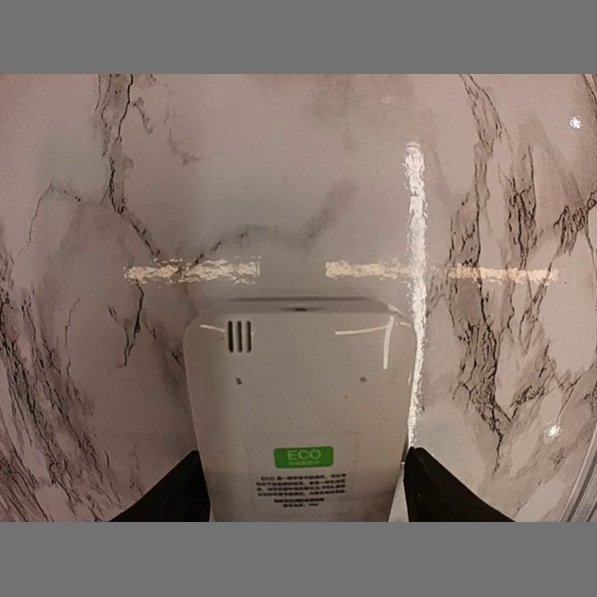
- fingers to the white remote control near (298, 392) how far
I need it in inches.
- Measured from the fingertips, the white remote control near (298, 392) is 1.5 in away.
